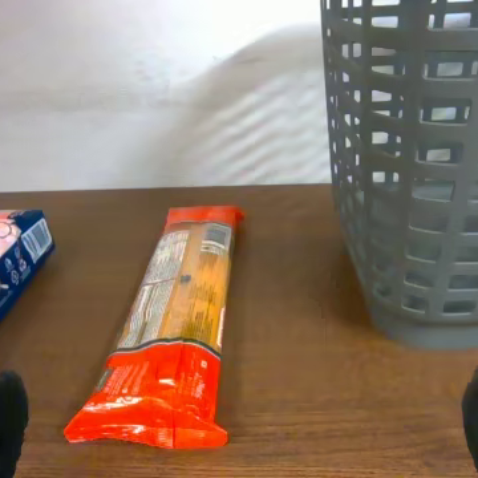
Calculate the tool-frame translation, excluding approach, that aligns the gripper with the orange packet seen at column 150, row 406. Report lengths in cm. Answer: left: 6.3cm, then down: 13.3cm
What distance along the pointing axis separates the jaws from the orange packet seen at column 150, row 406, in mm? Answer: 119mm
